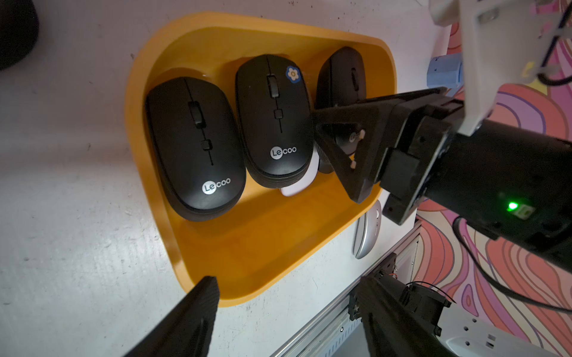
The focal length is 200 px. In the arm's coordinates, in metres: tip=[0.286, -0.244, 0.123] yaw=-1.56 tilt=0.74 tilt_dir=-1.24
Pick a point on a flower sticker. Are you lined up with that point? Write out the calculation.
Flower sticker: pixel (293, 72)
Where the gripper would land if lowered vertically: (205, 212)
Error right in the picture ≈ 0.061 m
Error up in the picture ≈ 0.106 m
Picture right, in the arm's axes = (cos(yaw), sin(yaw)) = (cos(-1.56), sin(-1.56)) = (0.011, -1.000)
Picture up, in the arm's axes = (-sin(yaw), cos(yaw)) = (1.000, 0.011)
Move = error right × picture right + error up × picture up = 0.061 × (0.011, -1.000) + 0.106 × (1.000, 0.011) = (0.107, -0.060) m
Goal = tip + move = (0.286, -0.244) + (0.107, -0.060) = (0.393, -0.304) m
Length of the move = √(0.107² + (-0.060)²) = 0.123 m
Lined up (within 0.02 m)? 0.123 ≥ 0.02, so no
